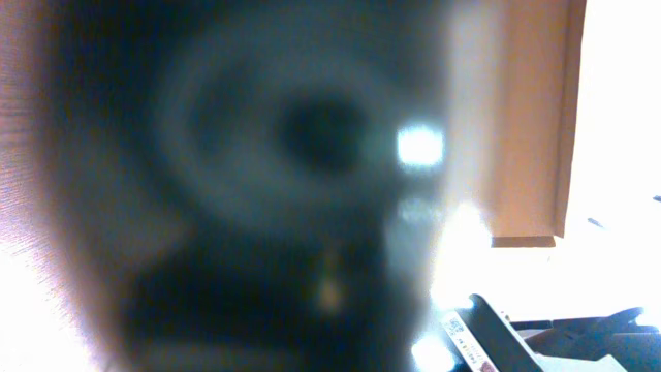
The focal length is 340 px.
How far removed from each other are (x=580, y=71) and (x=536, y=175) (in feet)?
0.936

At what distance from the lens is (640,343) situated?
0.554ft

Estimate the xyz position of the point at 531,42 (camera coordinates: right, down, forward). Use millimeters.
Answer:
(494, -355, 821)

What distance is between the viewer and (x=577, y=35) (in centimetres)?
82.4

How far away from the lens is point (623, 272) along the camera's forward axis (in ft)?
5.538

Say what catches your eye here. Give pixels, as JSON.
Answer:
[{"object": "phone", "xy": [289, 186]}]

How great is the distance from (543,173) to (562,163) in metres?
0.051

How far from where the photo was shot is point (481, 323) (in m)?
0.137

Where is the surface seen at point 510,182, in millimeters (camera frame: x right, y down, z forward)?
(483, -11, 901)

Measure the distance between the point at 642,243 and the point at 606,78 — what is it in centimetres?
127.3

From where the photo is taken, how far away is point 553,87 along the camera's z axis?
0.862m

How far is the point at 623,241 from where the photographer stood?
1746 millimetres

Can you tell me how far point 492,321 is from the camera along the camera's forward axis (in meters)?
0.136

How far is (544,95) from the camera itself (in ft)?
2.841
